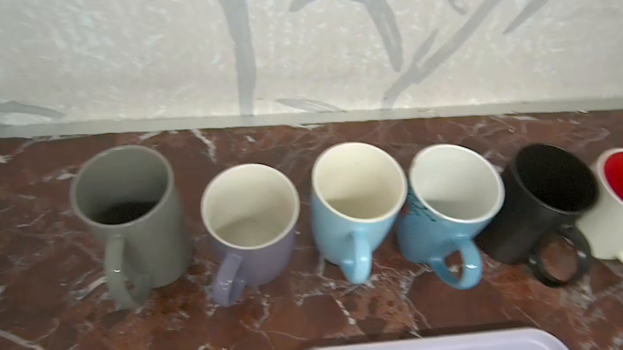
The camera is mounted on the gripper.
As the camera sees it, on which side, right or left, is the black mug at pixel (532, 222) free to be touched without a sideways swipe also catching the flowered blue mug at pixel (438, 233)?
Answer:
right
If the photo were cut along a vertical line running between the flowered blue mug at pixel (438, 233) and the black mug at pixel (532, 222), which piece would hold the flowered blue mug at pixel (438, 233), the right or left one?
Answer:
left
